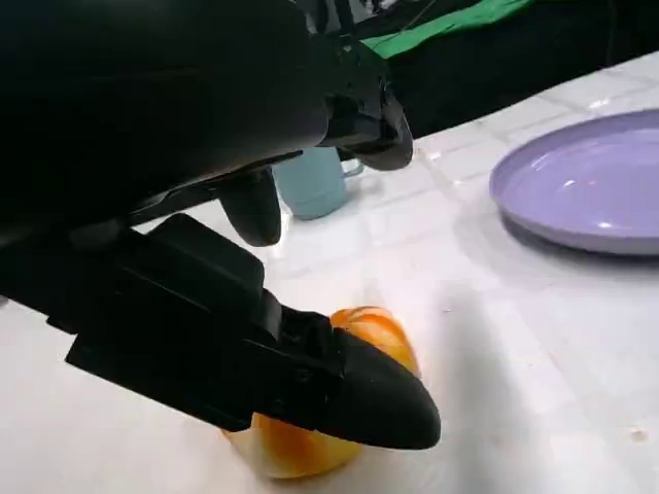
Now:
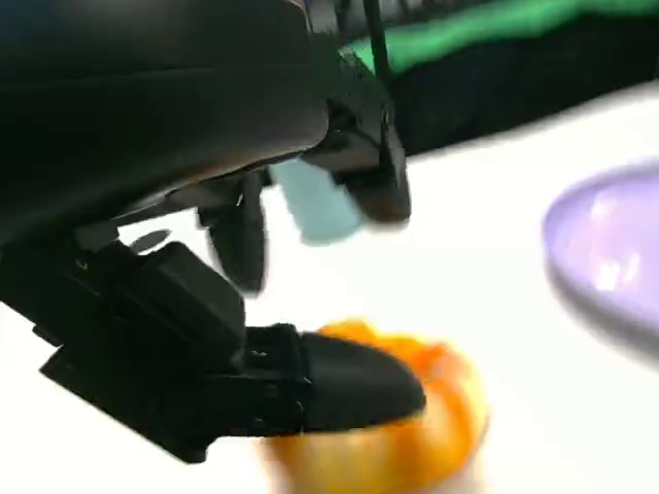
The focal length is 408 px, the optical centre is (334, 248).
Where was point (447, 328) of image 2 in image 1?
[425, 272]
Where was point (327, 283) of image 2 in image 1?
[321, 253]
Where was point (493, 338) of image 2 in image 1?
[463, 273]
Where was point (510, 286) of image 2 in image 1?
[477, 234]
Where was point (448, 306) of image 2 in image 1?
[425, 256]
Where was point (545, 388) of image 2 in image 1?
[505, 303]
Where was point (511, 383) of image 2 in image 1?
[478, 303]
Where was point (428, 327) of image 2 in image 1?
[409, 273]
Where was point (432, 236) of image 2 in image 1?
[411, 205]
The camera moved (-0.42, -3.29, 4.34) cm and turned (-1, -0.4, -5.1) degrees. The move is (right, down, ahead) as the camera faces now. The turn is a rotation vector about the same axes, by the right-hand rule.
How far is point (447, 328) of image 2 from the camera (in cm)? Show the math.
Match in image 1: (425, 272)
Lens distortion: small
With the camera's turn undone = (425, 272) rotated by (1, 0.4, 5.1) degrees = (426, 273)
Shift in y = 273 - 328 = -55 px
Pixels from centre = 273 - 248 = 25 px
Depth = (focal length × move down - pixels from centre × move ahead) / shift = (408 × (-3.29) - 25 × 4.34) / (-55) = (-1342.32 - 108.5) / (-55) = -1450.82 / (-55) = 26.4 cm
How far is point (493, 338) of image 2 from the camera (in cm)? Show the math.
Match in image 1: (463, 273)
Lens distortion: small
With the camera's turn undone = (463, 273) rotated by (1, 0.4, 5.1) degrees = (464, 277)
Shift in y = 277 - 338 = -61 px
Pixels from centre = 277 - 248 = 29 px
Depth = (focal length × move down - pixels from centre × move ahead) / shift = (408 × (-3.29) - 29 × 4.34) / (-61) = (-1342.32 - 125.86) / (-61) = -1468.18 / (-61) = 24.1 cm
